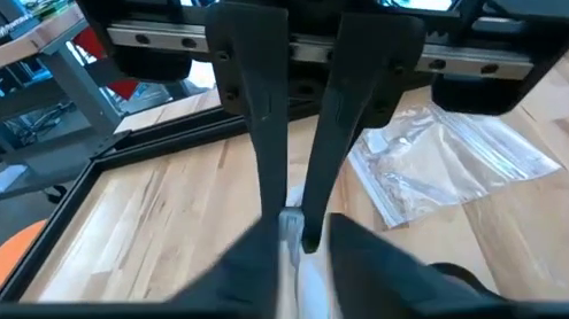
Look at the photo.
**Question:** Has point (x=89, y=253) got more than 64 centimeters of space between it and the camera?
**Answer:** no

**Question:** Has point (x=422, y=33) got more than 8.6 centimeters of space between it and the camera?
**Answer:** yes

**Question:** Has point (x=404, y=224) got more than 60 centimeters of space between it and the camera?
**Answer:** no

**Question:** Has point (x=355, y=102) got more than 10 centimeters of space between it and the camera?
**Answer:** yes

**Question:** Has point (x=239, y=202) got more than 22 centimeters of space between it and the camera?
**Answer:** yes

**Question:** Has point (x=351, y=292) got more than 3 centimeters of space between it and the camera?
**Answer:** yes

